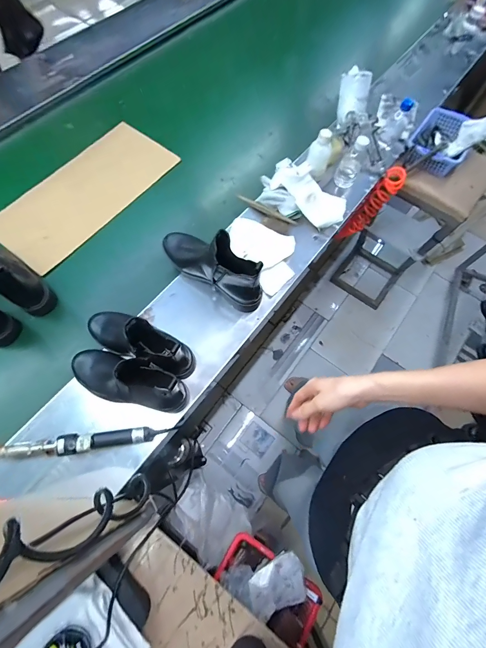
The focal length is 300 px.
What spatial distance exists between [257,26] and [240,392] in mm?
1703

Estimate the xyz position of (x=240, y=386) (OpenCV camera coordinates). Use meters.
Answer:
(-0.010, 0.301, 1.428)

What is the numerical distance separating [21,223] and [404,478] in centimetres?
96.8

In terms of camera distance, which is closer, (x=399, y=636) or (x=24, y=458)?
(x=399, y=636)

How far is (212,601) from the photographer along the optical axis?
54.8cm

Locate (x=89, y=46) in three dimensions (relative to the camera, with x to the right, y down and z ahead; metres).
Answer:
(-0.601, -1.083, 1.158)

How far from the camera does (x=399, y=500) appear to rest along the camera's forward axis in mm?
234

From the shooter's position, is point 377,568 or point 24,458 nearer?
point 377,568

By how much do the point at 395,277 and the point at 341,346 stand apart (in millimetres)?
529

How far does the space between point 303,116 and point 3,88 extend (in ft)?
5.385

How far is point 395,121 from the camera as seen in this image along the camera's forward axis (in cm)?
89.0

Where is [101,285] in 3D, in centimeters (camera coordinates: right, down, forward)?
(-39.8, -10.8, 83.3)

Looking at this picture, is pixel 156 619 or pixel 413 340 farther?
pixel 413 340

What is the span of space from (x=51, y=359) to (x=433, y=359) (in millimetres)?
1642

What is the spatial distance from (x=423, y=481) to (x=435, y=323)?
63.61 inches

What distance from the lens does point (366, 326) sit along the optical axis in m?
1.569

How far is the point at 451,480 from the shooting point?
8.35 inches

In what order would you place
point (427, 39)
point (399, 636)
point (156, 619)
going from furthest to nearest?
point (427, 39), point (156, 619), point (399, 636)

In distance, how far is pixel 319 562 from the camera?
18.49 inches

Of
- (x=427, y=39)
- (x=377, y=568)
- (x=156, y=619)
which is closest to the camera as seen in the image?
(x=377, y=568)

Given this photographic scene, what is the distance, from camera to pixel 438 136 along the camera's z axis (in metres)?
1.006

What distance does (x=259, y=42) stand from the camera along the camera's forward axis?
142.0 cm

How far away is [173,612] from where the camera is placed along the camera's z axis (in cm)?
53.8
